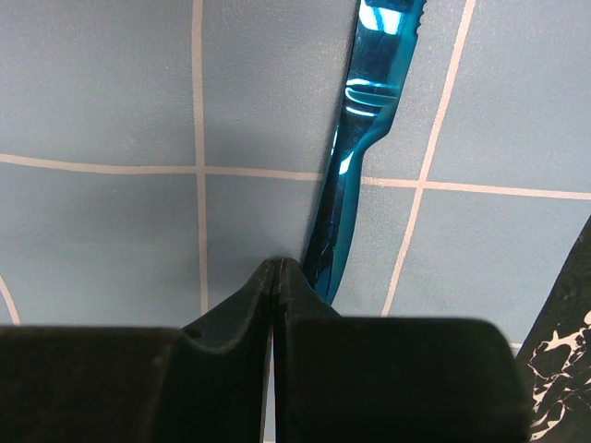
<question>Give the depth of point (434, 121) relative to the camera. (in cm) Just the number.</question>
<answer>12.5</answer>
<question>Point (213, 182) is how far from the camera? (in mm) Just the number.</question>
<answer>131</answer>
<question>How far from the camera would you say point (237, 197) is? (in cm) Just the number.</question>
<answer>13.5</answer>
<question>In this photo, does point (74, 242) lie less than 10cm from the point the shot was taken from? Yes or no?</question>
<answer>no</answer>
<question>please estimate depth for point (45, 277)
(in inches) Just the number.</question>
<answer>5.8</answer>
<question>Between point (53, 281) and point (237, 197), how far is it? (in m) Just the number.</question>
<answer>0.086</answer>
